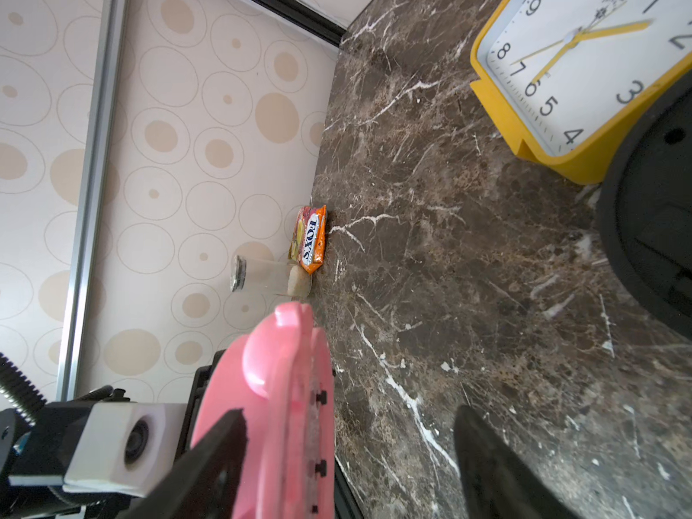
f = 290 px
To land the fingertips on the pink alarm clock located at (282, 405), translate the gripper 2.1 cm to the left, 1.1 cm up and 0.3 cm back.
